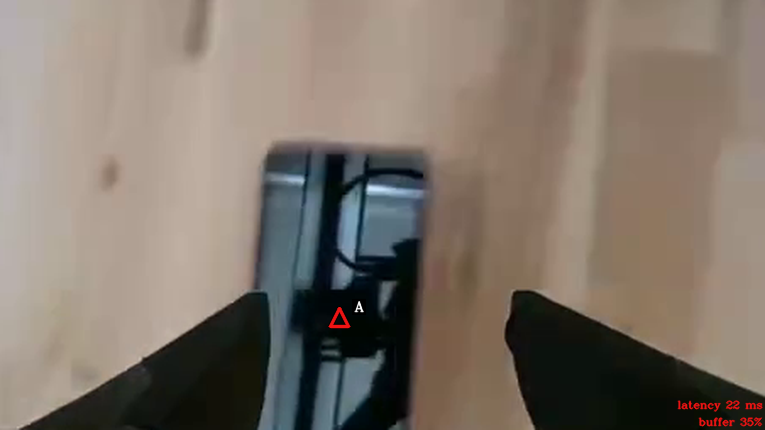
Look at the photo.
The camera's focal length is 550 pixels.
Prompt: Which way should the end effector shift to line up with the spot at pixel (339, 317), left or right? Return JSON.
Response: {"estimate": "left"}

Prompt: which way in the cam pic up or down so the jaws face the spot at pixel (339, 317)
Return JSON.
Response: {"estimate": "down"}

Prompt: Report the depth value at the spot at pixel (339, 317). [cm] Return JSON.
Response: {"estimate_cm": 23.8}

